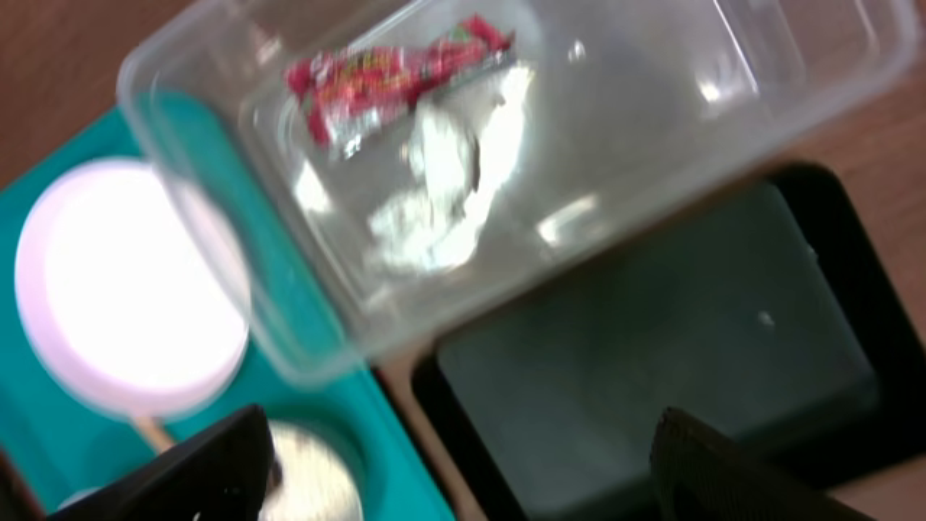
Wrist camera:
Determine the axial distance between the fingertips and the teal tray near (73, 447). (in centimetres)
Looks like 21.0 centimetres.

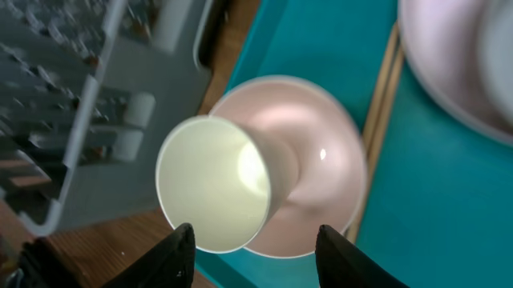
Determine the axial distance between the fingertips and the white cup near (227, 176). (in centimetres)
Looks like 9.1 centimetres.

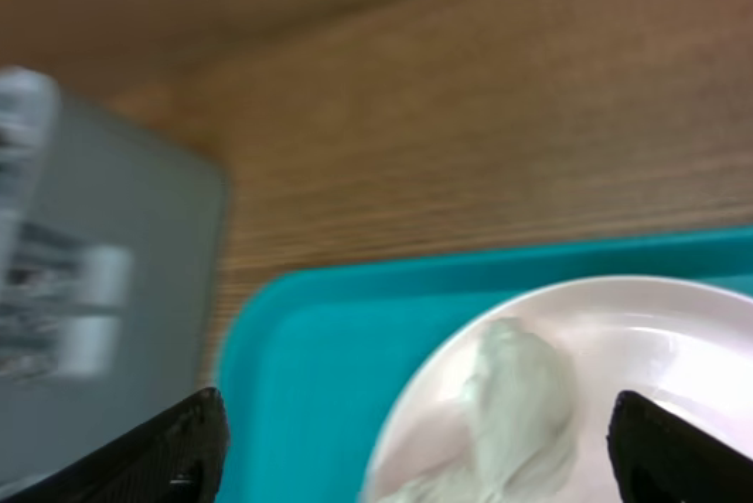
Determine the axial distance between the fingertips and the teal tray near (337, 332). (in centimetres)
Looks like 11.5 centimetres.

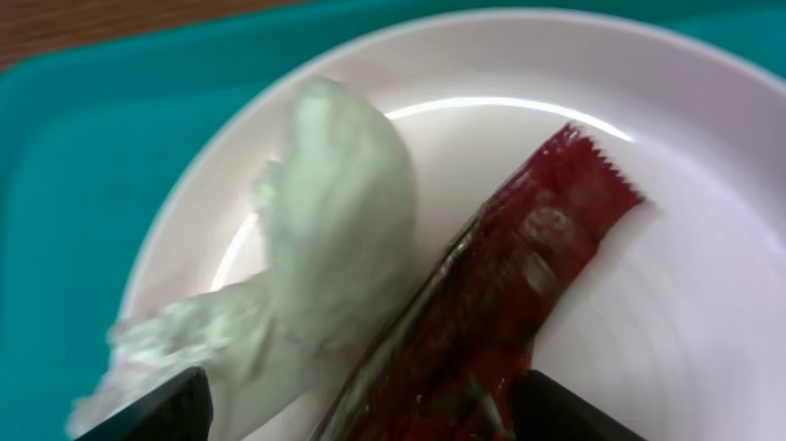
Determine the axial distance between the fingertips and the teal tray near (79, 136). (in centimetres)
Looks like 8.2 centimetres.

